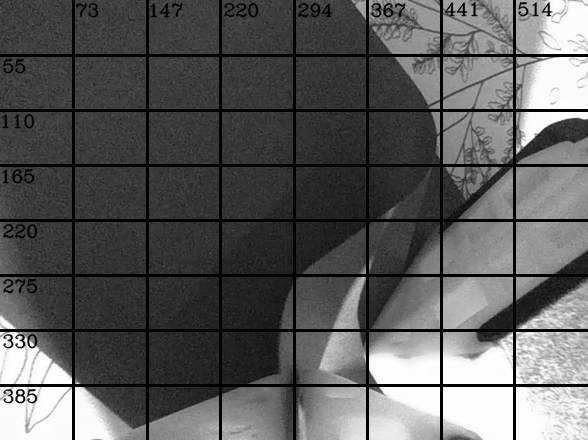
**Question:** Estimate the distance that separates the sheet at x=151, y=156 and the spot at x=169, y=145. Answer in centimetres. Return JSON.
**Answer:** {"result_cm": 0.4}

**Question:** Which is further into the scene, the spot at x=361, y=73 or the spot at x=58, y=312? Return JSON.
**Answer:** {"result": "spot at x=361, y=73"}

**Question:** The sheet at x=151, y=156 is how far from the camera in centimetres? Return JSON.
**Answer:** {"result_cm": 8.2}

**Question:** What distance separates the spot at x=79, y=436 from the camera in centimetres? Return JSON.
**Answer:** {"result_cm": 7.5}

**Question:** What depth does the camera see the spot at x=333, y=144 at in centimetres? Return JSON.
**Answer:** {"result_cm": 10.1}

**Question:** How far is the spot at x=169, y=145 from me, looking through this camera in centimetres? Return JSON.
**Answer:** {"result_cm": 8.4}

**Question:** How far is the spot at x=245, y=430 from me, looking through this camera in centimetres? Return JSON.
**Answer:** {"result_cm": 6.8}

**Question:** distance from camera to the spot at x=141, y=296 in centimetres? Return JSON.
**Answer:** {"result_cm": 8.0}

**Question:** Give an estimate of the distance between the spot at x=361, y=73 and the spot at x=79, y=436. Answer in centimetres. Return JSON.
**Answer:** {"result_cm": 9.7}

